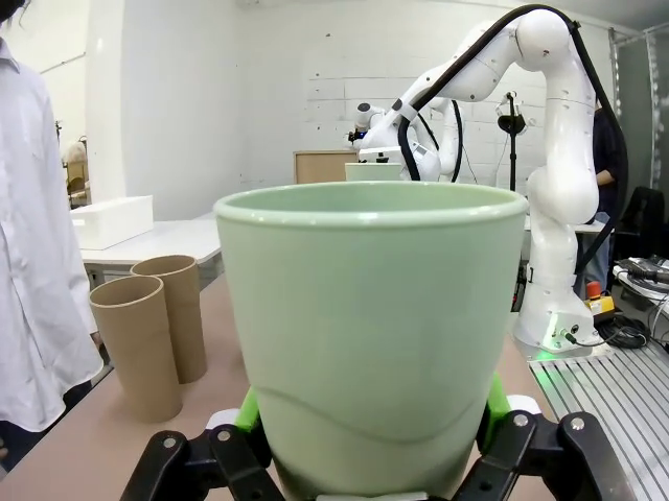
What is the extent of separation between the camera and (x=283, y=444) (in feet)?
0.292

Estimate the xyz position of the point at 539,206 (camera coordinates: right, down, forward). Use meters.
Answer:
(0.435, -0.110, 0.723)

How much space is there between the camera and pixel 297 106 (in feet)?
10.788

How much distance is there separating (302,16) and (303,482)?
12.244ft

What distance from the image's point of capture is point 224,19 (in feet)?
8.790

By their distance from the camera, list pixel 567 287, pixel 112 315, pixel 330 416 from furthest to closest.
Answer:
pixel 567 287
pixel 112 315
pixel 330 416

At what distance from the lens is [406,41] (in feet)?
10.076

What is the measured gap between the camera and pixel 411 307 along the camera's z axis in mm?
65

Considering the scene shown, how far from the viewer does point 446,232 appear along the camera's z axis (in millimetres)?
61

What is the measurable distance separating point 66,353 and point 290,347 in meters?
0.743

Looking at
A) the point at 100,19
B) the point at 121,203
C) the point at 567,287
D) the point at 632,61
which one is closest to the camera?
the point at 567,287

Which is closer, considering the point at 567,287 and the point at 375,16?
the point at 567,287

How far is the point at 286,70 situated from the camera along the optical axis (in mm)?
3180

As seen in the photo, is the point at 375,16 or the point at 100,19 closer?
the point at 100,19

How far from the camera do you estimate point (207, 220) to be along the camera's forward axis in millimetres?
1611

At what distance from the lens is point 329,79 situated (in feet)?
10.530

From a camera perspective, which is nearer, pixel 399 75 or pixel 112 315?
pixel 112 315

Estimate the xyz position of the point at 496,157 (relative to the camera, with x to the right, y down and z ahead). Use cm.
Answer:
(143.6, -89.9, 310.6)

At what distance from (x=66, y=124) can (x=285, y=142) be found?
2.167 metres

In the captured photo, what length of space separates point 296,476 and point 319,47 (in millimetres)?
3619

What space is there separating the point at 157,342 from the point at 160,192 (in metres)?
1.945

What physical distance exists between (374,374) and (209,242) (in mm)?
1252

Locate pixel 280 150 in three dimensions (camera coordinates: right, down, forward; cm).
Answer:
(-50.5, -99.1, 340.6)
